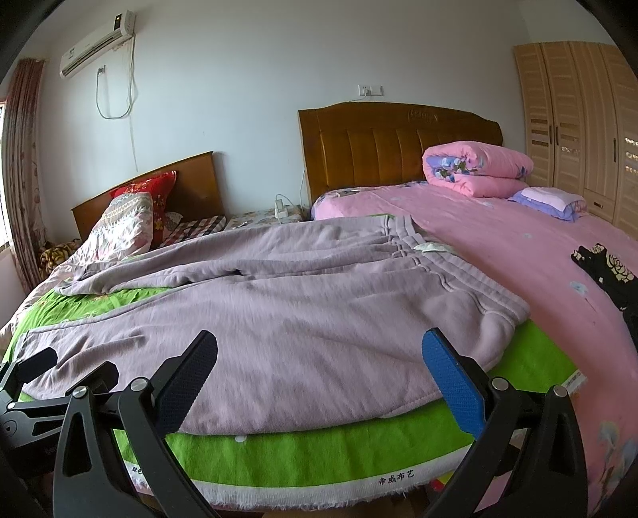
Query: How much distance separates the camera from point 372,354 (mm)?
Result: 218 mm
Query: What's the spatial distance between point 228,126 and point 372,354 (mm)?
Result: 1732 mm
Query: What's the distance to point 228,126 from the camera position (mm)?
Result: 1424 mm
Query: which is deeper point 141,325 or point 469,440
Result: point 141,325
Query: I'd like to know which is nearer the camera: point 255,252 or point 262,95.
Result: point 255,252
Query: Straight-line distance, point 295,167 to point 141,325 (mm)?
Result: 1561 mm
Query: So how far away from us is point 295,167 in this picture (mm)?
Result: 1628 mm
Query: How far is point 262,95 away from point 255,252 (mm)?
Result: 1462 mm
